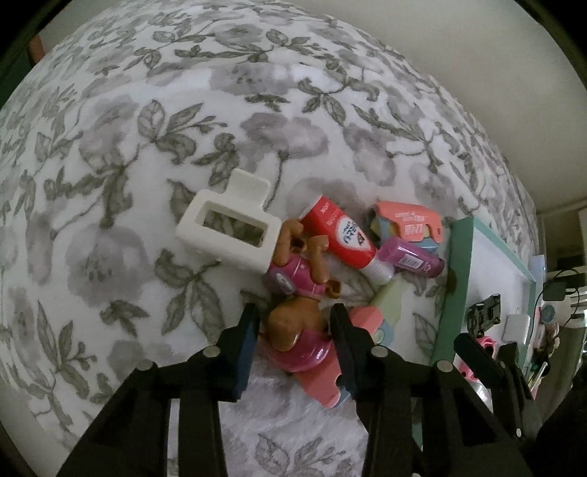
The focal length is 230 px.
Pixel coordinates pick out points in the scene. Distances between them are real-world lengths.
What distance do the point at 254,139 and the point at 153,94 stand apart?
0.360 ft

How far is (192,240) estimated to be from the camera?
4.11 inches

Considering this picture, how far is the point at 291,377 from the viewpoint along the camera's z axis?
0.135 metres

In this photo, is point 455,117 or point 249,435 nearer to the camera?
point 249,435

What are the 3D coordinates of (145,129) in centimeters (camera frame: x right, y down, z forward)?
(-11.6, -9.7, 13.1)

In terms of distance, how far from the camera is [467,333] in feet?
0.418

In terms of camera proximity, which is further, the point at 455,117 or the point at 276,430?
the point at 455,117

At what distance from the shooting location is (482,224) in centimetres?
17.4

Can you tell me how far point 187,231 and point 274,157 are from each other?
0.286 ft

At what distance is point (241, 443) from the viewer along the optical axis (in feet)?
0.383

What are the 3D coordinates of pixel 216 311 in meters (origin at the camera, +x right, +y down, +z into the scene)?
(-0.047, 0.037, 0.130)

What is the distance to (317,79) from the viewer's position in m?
0.173

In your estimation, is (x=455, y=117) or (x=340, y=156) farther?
(x=455, y=117)

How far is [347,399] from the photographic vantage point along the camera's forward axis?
142mm

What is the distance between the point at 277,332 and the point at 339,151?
0.146m

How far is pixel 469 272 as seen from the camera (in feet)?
0.505

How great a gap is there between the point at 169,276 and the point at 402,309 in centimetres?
17.4

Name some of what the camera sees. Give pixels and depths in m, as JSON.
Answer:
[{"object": "white clip", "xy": [228, 228], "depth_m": 0.139}, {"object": "bed", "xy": [110, 184], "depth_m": 0.119}, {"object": "toy dog", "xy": [294, 294], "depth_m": 0.122}]
